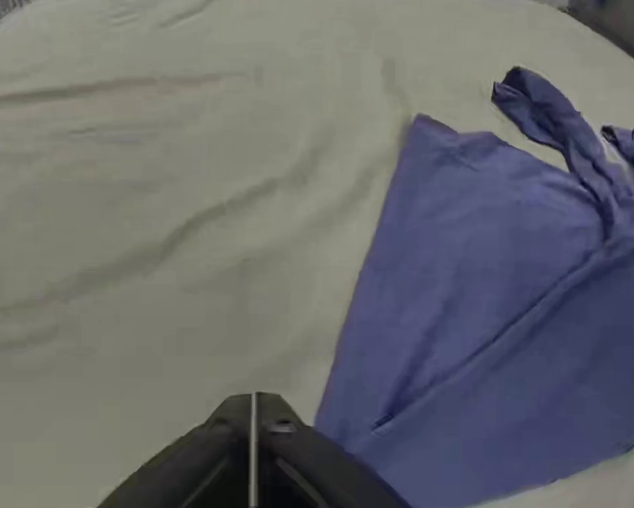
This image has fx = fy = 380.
The distance between the lens and the spot at pixel (234, 290) is 25 cm.
Looking at the spot at pixel (43, 212) and the spot at pixel (337, 424), the one further back is the spot at pixel (43, 212).
In camera coordinates, the spot at pixel (363, 55) has a depth of 51 cm.
The distance of the spot at pixel (43, 212) from the spot at pixel (337, 424) is about 30 cm.
Looking at the spot at pixel (9, 159) and the spot at pixel (427, 57), the camera sits closer to the spot at pixel (9, 159).
The range from the camera to the spot at pixel (55, 488) is 16 cm.
